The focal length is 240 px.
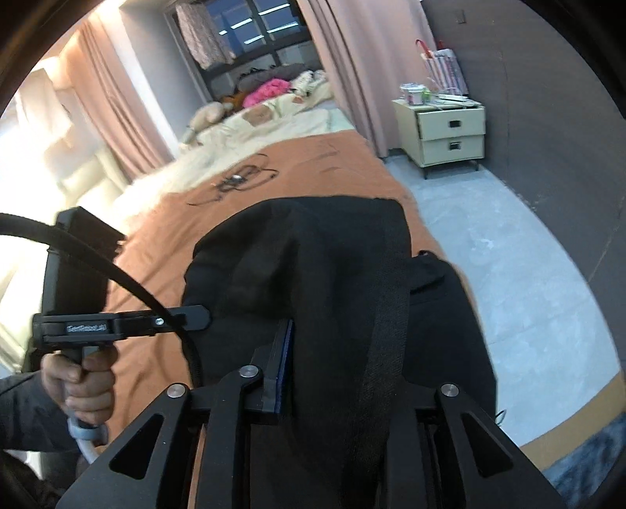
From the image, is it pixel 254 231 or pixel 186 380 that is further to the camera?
pixel 186 380

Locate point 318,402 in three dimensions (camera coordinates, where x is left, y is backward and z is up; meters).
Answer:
(-0.003, -0.078, -0.050)

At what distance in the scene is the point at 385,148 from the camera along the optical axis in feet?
4.45

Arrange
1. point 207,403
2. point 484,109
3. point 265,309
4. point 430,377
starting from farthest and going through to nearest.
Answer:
point 484,109
point 430,377
point 265,309
point 207,403

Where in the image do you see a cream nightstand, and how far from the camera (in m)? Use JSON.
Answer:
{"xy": [449, 132], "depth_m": 0.997}

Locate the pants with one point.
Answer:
(305,250)

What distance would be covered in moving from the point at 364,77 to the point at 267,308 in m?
1.45

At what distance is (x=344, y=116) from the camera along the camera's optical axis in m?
1.18

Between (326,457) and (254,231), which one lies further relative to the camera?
(254,231)

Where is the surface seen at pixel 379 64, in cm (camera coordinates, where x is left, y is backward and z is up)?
(-39.2, -101.7, 112.7)

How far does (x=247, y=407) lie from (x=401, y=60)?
1617 millimetres

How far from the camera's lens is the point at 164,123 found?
4.320 feet

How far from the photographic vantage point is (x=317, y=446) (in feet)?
0.24

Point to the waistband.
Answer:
[387,313]

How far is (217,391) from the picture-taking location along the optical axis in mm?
66

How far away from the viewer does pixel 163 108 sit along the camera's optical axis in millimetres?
1265

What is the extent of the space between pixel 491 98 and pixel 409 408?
4.521ft

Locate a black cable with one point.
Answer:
(234,183)

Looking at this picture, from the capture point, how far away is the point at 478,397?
0.543 ft

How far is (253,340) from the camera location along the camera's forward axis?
143 millimetres

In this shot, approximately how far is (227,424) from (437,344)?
23.1 cm
